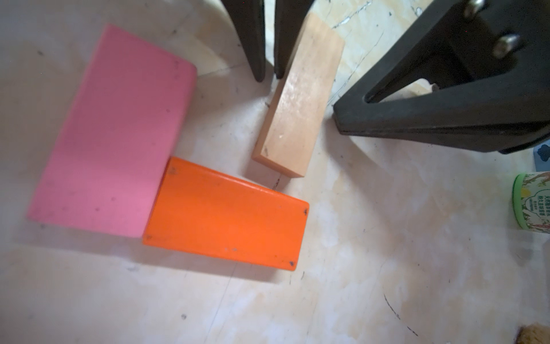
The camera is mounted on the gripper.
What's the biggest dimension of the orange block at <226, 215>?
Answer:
5.9 centimeters
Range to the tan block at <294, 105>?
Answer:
8.9 centimeters
